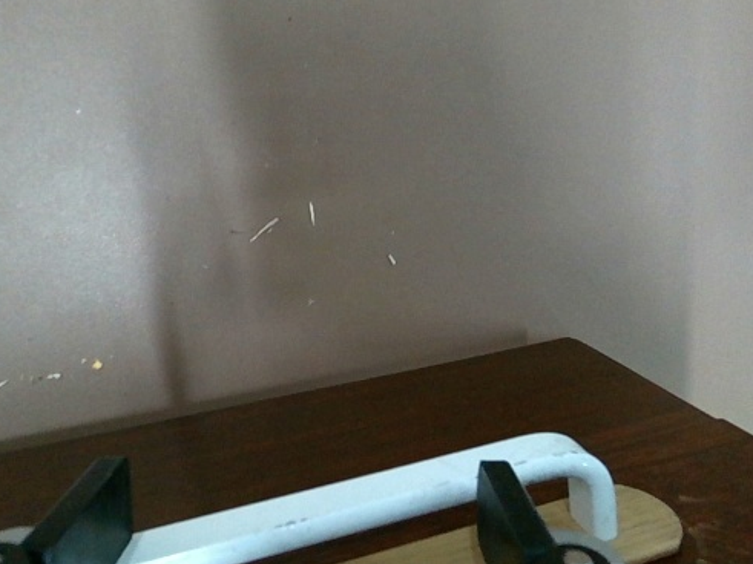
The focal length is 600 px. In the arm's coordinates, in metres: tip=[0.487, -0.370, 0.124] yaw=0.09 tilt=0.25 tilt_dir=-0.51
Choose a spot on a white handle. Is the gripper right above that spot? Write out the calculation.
White handle: pixel (351, 511)
Where the gripper would land: (303, 476)
Offset right in the picture ≈ 0.011 m
Offset up in the picture ≈ -0.003 m
Picture right, in the arm's axes = (cos(yaw), sin(yaw)) = (cos(0.09), sin(0.09)) = (0.996, 0.090)
Picture up, in the arm's axes = (-sin(yaw), cos(yaw)) = (-0.090, 0.996)
Move = offset right × picture right + offset up × picture up = 0.011 × (0.996, 0.090) + (-0.003) × (-0.090, 0.996) = (0.011, -0.002) m
Goal = tip + move = (0.487, -0.370) + (0.011, -0.002) = (0.498, -0.372) m
Length of the move = √(0.011² + (-0.002)²) = 0.011 m
Lined up (within 0.02 m)? 0.011 < 0.02, so yes
